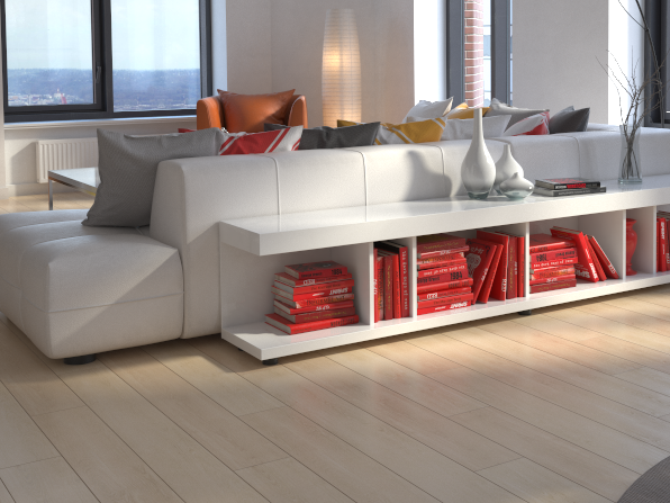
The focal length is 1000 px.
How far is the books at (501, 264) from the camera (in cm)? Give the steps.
Edges: (492, 231), (495, 299)
Physical span ≈ 29.6 cm
Apparent span = √((495 - 492)² + (299 - 231)²) = 68 px
Distance from the camera = focal length × physical span / apparent span = 1000 × 29.6 / 68 = 435.3 cm
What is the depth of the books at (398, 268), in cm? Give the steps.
Edges: (383, 241), (409, 315)
Physical span ≈ 32.2 cm
Apparent span = √((409 - 383)² + (315 - 241)²) = 78 px
Distance from the camera = focal length × physical span / apparent span = 1000 × 32.2 / 78 = 412.8 cm
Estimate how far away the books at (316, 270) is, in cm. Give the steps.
Edges: (285, 273), (346, 267)
Physical span ≈ 24.3 cm
Apparent span = √((346 - 285)² + (273 - 267)²) = 61 px
Distance from the camera = focal length × physical span / apparent span = 1000 × 24.3 / 61 = 398.4 cm
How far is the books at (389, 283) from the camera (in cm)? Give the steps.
Edges: (387, 249), (392, 318)
Physical span ≈ 28.5 cm
Apparent span = √((392 - 387)² + (318 - 249)²) = 69 px
Distance from the camera = focal length × physical span / apparent span = 1000 × 28.5 / 69 = 413.0 cm
